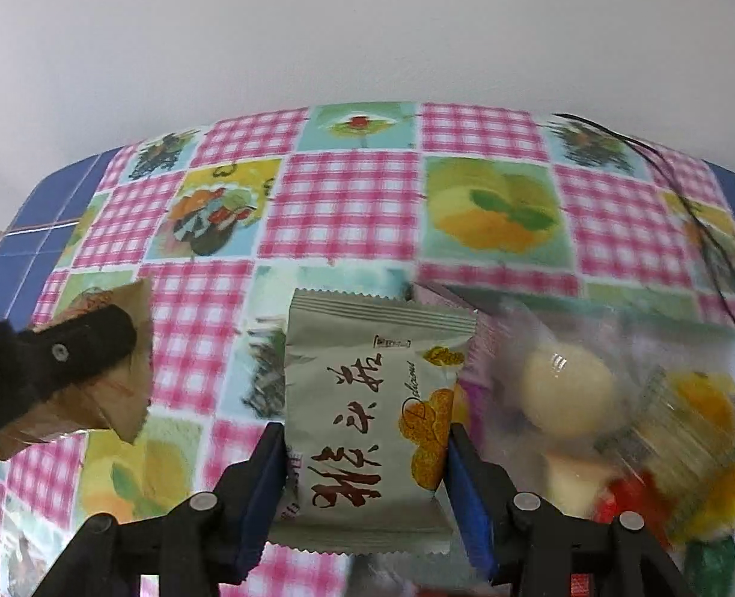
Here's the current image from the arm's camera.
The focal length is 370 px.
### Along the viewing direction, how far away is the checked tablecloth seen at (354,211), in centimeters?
Approx. 28.7 centimeters.

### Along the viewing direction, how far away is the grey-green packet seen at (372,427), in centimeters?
Approx. 10.2 centimeters.

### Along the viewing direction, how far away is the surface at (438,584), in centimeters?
Approx. 13.5 centimeters.

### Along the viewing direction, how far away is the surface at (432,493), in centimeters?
Approx. 9.5 centimeters.

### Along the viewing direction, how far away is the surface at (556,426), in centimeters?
Approx. 16.0 centimeters.

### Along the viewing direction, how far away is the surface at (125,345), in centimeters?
Approx. 10.4 centimeters.

